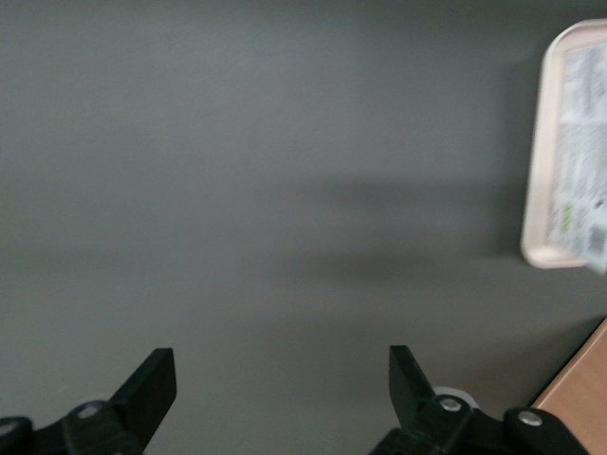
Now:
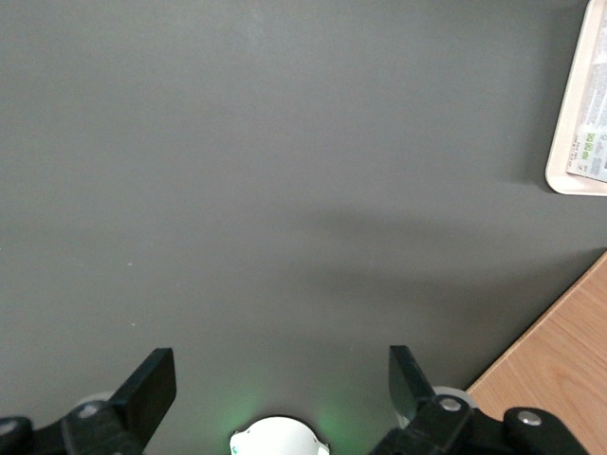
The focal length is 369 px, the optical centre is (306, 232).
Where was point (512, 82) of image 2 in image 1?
[470, 150]
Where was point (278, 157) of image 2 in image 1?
[208, 259]
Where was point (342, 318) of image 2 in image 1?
[310, 420]
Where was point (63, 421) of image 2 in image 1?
on the gripper
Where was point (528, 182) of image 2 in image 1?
[503, 256]
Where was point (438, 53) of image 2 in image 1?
[378, 126]
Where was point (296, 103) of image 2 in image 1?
[219, 198]
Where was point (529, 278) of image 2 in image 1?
[518, 358]
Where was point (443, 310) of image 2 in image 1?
hidden
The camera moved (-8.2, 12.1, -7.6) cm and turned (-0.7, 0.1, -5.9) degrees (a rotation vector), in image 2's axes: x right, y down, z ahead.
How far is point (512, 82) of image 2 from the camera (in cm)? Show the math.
In image 1: (470, 150)
Lens distortion: small
With the camera's turn undone = (470, 150) rotated by (0.7, -0.1, 5.9) degrees = (477, 163)
Parallax in y = 163 - 82 = 81 px
Pixels from centre = 163 - 232 = -69 px
Depth = (focal length × move down - pixels from centre × move ahead) / parallax = (369 × 12.1 - (-69) × (-7.6)) / 81 = (4464.9 - 524.4) / 81 = 3940.5 / 81 = 48.6 cm
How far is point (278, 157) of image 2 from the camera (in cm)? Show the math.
In image 1: (208, 259)
Lens distortion: small
With the camera's turn undone = (208, 259) rotated by (0.7, -0.1, 5.9) degrees = (205, 244)
Parallax in y = 244 - 157 = 87 px
Pixels from centre = 244 - 232 = 12 px
Depth = (focal length × move down - pixels from centre × move ahead) / parallax = (369 × 12.1 - 12 × (-7.6)) / 87 = (4464.9 - (-91.2)) / 87 = 4556.1 / 87 = 52.4 cm
